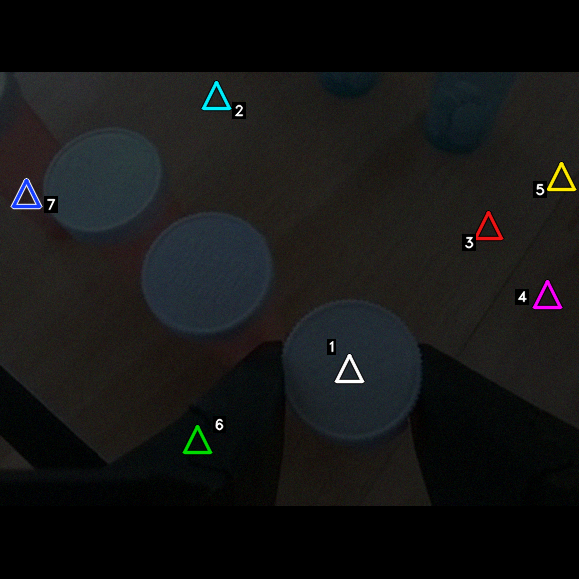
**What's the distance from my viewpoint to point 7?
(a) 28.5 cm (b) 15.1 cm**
b

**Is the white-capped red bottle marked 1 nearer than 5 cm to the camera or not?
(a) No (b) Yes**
a

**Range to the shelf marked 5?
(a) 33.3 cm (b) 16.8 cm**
b

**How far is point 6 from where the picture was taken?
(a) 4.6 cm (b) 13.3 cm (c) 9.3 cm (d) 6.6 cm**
d

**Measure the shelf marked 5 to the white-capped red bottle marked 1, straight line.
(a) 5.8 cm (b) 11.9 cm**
b

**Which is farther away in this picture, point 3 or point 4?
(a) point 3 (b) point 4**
b

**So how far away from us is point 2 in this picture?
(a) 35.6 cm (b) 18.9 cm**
b

